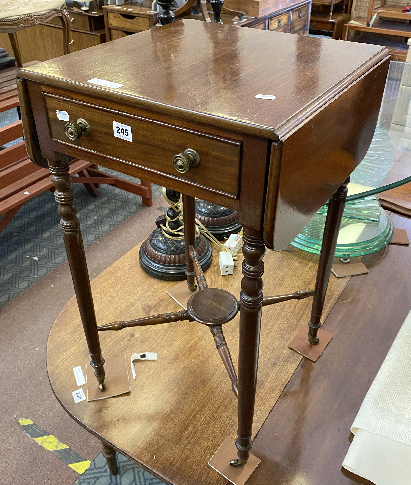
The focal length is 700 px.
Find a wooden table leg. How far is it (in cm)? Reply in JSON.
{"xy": [249, 339], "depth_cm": 119.1}
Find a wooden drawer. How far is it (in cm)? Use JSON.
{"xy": [151, 145], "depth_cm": 114.6}
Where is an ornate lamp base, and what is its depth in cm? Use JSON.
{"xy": [171, 255], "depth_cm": 192.4}
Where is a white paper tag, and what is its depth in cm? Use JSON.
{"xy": [104, 83], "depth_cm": 114.7}
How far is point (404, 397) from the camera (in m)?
1.415
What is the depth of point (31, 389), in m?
1.923
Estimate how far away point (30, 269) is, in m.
2.451
